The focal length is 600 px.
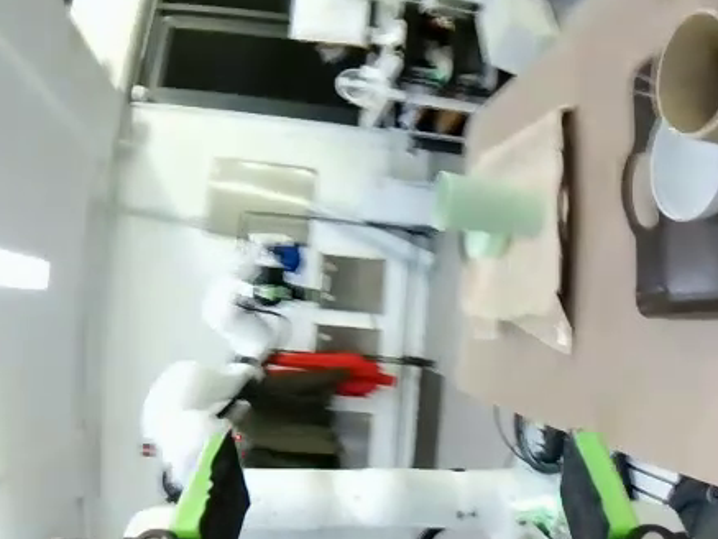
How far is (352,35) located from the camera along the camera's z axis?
3290 mm

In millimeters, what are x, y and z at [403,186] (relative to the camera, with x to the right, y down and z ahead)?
(329, -621, 4419)

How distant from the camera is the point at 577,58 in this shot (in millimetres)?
790

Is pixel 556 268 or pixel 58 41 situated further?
pixel 58 41

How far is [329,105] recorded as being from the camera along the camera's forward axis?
4.684 m

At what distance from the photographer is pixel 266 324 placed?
50.11 inches

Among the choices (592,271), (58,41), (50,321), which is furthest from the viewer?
(50,321)

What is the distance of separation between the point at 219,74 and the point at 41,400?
2.863 m

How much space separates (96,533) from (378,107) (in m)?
3.812

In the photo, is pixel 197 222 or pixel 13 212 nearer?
pixel 13 212

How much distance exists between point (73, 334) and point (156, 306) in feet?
2.432

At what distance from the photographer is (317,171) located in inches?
181.76

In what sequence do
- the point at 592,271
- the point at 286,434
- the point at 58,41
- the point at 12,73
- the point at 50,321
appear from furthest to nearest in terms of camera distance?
the point at 286,434, the point at 50,321, the point at 58,41, the point at 12,73, the point at 592,271

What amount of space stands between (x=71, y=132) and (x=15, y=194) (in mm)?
845

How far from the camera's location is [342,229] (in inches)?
181.29

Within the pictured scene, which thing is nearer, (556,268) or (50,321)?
(556,268)

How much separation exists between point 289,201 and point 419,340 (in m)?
1.473

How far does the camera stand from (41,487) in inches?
124.38

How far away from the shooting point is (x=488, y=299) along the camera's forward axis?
1.030 metres

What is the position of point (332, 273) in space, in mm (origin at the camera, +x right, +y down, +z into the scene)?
(-201, 31, 4538)

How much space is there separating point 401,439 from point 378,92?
8.592 feet

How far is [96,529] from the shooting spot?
4099 millimetres

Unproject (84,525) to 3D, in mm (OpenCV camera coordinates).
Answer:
(-2117, 1929, 3939)
